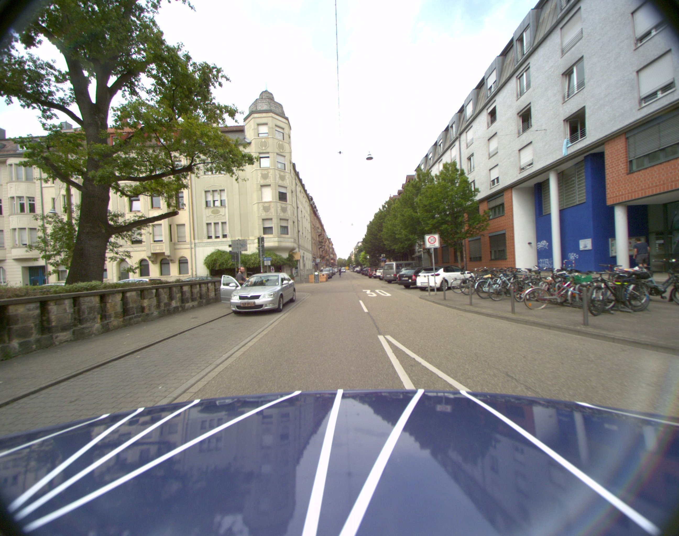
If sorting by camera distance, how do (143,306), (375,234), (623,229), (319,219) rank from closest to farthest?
1. (143,306)
2. (623,229)
3. (375,234)
4. (319,219)

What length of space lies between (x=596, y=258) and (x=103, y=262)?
2511cm

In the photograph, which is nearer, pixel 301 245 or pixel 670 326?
pixel 670 326

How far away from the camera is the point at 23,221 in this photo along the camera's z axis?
1028 inches

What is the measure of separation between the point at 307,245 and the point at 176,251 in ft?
67.9

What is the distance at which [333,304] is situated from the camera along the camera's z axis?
11.0 m

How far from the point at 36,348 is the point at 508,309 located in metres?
11.8

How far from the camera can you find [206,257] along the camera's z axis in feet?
85.5

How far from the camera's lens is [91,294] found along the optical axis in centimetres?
646

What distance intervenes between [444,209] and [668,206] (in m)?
11.4

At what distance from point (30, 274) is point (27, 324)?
36957 mm

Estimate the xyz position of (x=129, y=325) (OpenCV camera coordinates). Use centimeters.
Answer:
(-607, 158, 684)

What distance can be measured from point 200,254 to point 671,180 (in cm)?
3372

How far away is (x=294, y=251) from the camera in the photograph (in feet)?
97.5

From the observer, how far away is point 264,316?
8803 millimetres

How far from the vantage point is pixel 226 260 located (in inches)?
996

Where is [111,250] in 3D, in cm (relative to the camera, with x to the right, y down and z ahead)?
(-1160, -104, 1209)

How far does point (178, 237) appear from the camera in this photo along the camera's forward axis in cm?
2667

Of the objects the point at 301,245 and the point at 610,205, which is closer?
the point at 610,205

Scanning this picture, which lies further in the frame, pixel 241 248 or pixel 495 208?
pixel 495 208

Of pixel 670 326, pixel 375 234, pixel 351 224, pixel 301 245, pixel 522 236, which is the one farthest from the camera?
pixel 375 234

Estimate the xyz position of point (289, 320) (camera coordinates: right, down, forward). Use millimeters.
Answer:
(-1705, 1648, 7855)

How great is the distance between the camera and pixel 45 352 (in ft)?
16.1
